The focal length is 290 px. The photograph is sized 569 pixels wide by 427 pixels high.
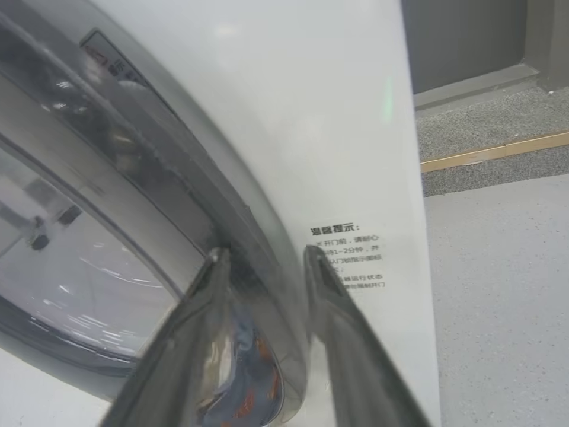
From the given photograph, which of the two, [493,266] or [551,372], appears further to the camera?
[493,266]

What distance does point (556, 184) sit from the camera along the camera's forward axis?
733mm

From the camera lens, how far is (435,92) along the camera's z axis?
96.0 centimetres

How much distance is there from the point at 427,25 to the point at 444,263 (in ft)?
2.225

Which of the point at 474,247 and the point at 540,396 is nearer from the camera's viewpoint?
the point at 540,396

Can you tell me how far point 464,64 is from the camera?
2.970ft

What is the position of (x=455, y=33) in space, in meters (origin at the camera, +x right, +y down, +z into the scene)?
(0.493, -0.521, 0.856)

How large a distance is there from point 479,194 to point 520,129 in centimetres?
18.0

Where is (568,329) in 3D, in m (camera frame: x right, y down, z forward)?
(0.473, 0.193, 0.494)

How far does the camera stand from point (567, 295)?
0.537m

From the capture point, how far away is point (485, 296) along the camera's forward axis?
591 millimetres

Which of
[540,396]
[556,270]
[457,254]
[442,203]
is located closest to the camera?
[540,396]

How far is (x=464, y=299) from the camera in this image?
0.598m

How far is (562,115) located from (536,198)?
0.694 feet

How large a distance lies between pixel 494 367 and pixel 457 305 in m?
0.125

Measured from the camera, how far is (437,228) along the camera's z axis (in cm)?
75.9

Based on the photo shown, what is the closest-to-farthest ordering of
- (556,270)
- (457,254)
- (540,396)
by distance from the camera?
(540,396) → (556,270) → (457,254)

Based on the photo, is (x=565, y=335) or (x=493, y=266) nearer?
(x=565, y=335)

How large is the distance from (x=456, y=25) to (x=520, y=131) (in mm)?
363

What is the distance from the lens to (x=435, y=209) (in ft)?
2.653

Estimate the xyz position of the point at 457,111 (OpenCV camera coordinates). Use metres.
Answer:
(0.509, -0.301, 0.888)

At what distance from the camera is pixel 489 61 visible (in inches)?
34.96

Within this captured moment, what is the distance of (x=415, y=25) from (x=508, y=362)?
859 mm
